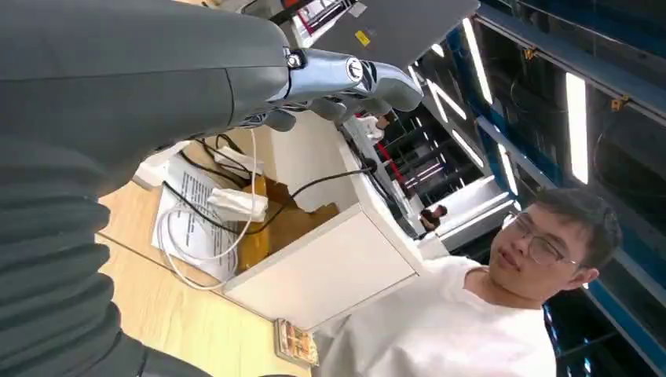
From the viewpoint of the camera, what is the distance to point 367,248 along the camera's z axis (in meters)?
0.477

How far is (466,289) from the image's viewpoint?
758 millimetres

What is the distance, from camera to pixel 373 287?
0.532m

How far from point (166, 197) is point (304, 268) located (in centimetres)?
21.4

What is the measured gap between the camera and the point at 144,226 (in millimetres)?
407

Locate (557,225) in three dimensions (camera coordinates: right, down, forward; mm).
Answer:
(411, 65, 618)

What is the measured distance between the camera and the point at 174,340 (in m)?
0.359

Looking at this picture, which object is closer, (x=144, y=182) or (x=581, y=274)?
(x=144, y=182)

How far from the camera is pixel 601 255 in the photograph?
0.604 meters

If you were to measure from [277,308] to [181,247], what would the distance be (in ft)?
0.559

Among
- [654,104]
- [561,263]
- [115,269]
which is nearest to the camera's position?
[115,269]

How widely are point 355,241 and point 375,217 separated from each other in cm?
4.6

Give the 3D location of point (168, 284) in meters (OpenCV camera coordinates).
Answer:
(-0.189, 0.109, 0.392)

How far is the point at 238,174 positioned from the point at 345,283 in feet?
1.050

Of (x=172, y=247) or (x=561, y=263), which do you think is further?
(x=561, y=263)

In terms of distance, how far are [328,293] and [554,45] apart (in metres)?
3.050

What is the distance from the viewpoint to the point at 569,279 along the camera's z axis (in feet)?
2.075

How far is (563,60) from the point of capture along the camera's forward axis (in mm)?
2529

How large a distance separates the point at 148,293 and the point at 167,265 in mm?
48

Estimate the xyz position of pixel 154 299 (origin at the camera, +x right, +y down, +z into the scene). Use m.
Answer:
(-0.191, 0.118, 0.365)

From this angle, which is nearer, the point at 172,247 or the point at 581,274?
the point at 172,247

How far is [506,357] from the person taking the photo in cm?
63.6

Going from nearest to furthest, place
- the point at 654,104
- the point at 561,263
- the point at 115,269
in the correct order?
the point at 115,269
the point at 561,263
the point at 654,104
